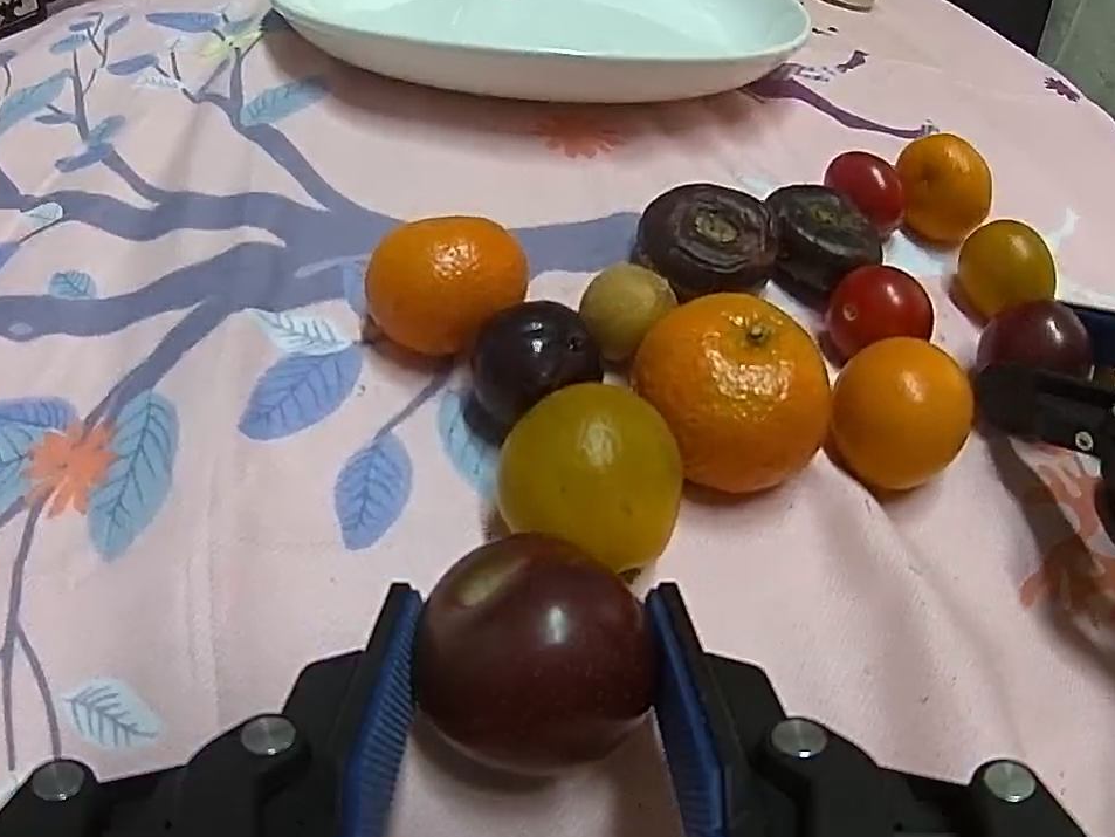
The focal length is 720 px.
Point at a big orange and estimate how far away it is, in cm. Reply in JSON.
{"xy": [728, 369], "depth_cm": 14.3}
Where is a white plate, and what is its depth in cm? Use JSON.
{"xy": [501, 5], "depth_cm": 32.6}
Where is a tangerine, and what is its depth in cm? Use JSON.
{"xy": [903, 396], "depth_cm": 14.8}
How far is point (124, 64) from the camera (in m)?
0.272
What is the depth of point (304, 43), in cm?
27.8
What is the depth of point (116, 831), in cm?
6.1
